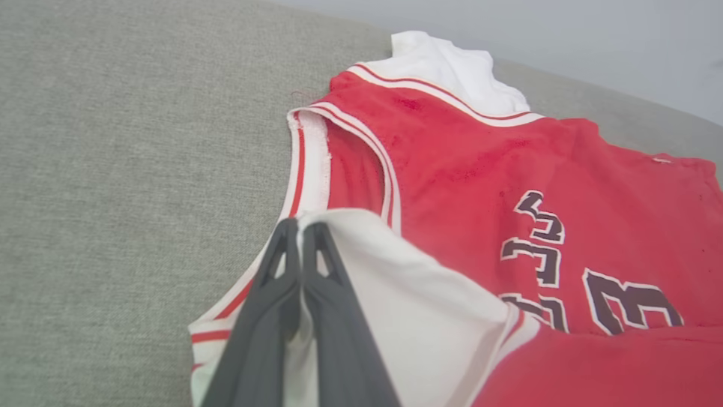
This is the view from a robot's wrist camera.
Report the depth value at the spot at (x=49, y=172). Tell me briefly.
The distance from the camera to the spot at (x=49, y=172) is 16.3 centimeters.
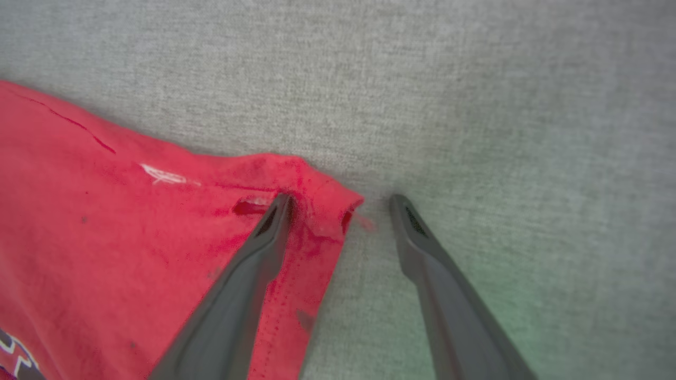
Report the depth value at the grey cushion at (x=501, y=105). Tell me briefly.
The distance from the camera to the grey cushion at (x=501, y=105) is 8.0 centimeters.
